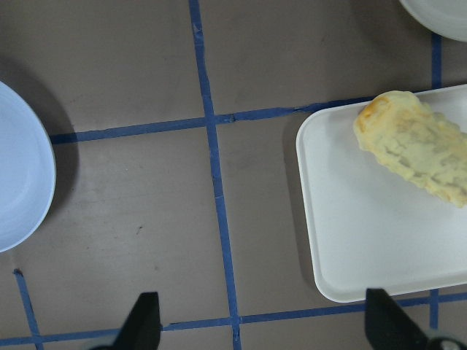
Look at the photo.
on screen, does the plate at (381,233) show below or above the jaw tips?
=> above
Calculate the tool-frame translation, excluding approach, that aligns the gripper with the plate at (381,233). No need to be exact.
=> right: 15 cm, then down: 3 cm
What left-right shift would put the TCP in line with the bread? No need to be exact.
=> right: 15 cm
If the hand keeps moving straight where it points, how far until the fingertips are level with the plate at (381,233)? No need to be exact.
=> 22 cm
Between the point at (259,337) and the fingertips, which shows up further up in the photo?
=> the fingertips
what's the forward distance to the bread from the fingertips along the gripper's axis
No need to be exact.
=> 16 cm
